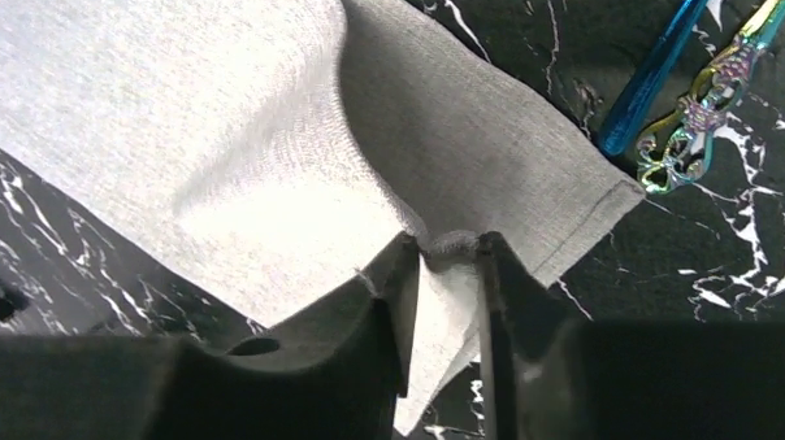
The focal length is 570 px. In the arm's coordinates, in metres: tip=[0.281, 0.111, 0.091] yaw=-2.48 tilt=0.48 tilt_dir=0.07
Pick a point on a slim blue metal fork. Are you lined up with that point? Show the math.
Slim blue metal fork: at (629, 110)
Spot straight below the gripper: (535, 111)
Gap right in the image ~ 0.034 m
Gap up in the image ~ 0.008 m
Image right, in the arm's axes = (cos(yaw), sin(yaw)) = (cos(-2.48), sin(-2.48)) = (-0.789, -0.614)
Image up, in the arm's axes = (-sin(yaw), cos(yaw)) = (0.614, -0.789)
Move = gap right * image right + gap up * image up = 0.034 * (-0.789, -0.614) + 0.008 * (0.614, -0.789) = (-0.022, -0.027) m
Goal = tip + move = (0.281, 0.111) + (-0.022, -0.027) = (0.259, 0.084) m
Distance to move = sqrt((-0.022)**2 + (-0.027)**2) = 0.035 m
Lined up (within 0.02 m)? 0.035 >= 0.02, so no
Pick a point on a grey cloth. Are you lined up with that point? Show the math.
Grey cloth: at (169, 52)
Spot straight below the gripper: (535, 111)
Gap right in the image ~ -0.181 m
Gap up in the image ~ -0.005 m, after correcting for the viewing angle (in raw pixels, the point is above the landing spot)
Image right, in the arm's axes = (cos(yaw), sin(yaw)) = (cos(-2.48), sin(-2.48)) = (-0.789, -0.614)
Image up, in the arm's axes = (-sin(yaw), cos(yaw)) = (0.614, -0.789)
Move = gap right * image right + gap up * image up = -0.181 * (-0.789, -0.614) + (-0.005) * (0.614, -0.789) = (0.140, 0.115) m
Goal = tip + move = (0.281, 0.111) + (0.140, 0.115) = (0.421, 0.226) m
Distance to move = sqrt(0.140**2 + 0.115**2) = 0.181 m
Lined up (within 0.02 m)? 0.181 >= 0.02, so no
